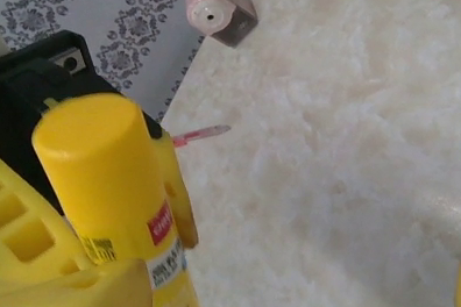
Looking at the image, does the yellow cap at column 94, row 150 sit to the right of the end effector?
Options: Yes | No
No
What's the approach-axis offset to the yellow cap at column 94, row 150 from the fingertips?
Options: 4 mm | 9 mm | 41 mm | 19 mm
19 mm
